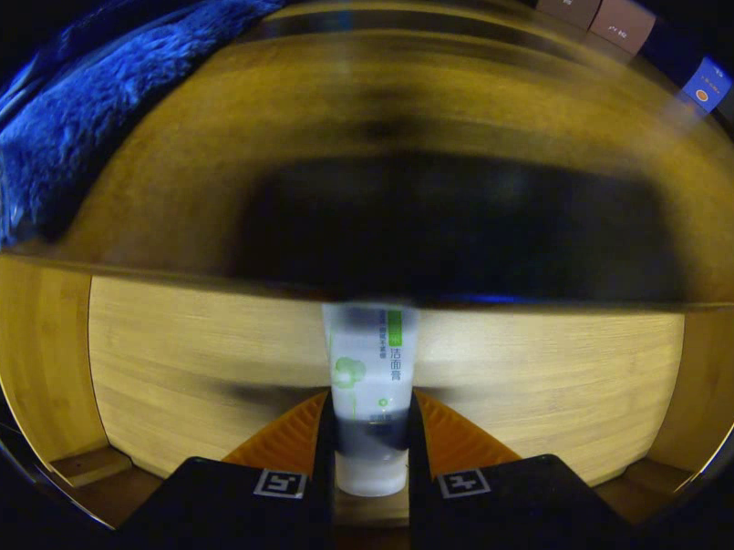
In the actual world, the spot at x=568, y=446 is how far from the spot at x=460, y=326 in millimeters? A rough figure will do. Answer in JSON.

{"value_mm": 135}

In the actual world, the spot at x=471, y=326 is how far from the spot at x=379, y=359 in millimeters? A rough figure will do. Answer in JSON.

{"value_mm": 61}

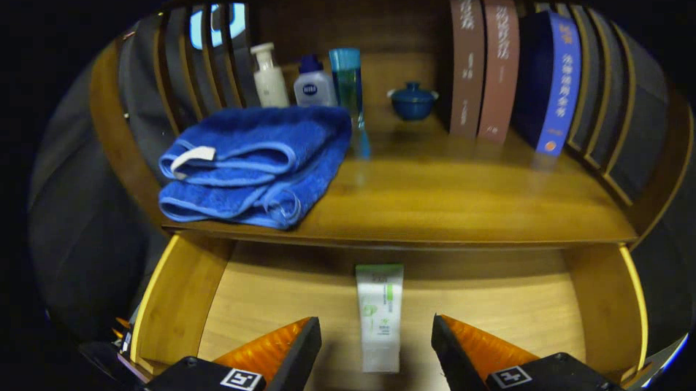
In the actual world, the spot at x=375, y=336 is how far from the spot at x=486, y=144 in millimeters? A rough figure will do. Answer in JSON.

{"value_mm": 287}

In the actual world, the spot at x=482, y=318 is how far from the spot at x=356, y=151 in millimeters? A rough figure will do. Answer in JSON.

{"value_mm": 259}

